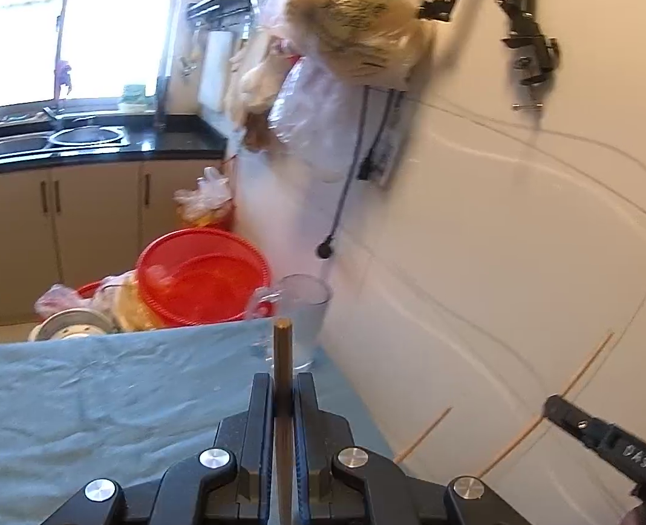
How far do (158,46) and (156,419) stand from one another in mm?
1828

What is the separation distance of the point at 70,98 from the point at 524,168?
1.945m

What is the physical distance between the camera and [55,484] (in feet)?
0.987

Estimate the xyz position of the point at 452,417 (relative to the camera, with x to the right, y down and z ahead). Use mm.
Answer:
(220, 250, 550)

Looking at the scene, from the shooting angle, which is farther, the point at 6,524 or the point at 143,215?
the point at 143,215

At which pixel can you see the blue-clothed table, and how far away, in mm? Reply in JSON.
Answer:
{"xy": [57, 418], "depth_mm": 381}

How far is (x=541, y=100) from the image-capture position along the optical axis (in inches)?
15.25

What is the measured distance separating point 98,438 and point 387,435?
542mm

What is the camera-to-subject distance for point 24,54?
3.855ft

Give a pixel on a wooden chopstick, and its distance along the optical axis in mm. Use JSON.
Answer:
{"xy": [283, 351], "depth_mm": 103}

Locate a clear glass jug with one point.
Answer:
(311,318)

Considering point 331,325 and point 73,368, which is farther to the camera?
point 331,325

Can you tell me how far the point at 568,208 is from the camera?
38.1 centimetres

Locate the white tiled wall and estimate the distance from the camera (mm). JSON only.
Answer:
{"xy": [558, 247], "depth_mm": 399}

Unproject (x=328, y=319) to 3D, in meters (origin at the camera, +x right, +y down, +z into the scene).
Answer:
(0.014, 0.133, 0.862)

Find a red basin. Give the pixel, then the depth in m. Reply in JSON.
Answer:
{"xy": [199, 279], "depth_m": 0.998}

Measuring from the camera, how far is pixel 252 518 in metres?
0.061

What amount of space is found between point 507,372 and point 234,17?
1499 millimetres

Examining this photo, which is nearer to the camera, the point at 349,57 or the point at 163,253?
the point at 349,57

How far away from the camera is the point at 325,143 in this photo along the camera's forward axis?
0.709 meters

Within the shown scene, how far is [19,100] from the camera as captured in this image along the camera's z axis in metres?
1.281

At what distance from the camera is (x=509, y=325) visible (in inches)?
18.35
